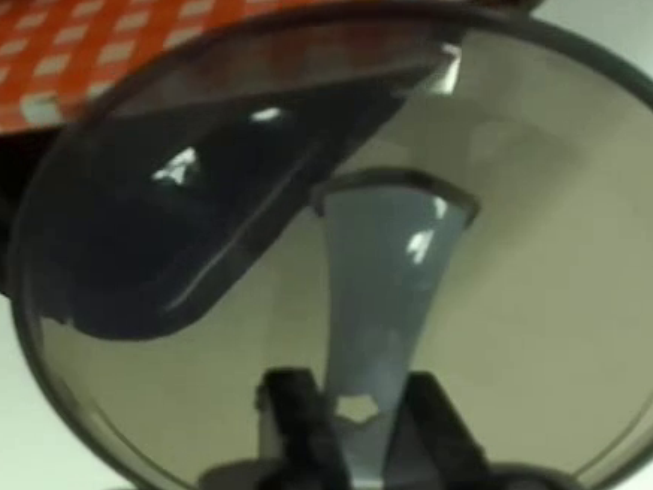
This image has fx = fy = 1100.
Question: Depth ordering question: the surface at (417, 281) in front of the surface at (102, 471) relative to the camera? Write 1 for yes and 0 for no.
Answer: 1

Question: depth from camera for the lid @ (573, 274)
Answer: approx. 16.6 centimetres

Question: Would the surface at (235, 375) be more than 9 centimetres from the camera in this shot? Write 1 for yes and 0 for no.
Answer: 1

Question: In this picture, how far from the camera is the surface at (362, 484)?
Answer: approx. 16.6 centimetres

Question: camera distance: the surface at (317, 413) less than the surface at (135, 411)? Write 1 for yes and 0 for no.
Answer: 1

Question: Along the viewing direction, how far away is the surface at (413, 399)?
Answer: approx. 15.8 centimetres

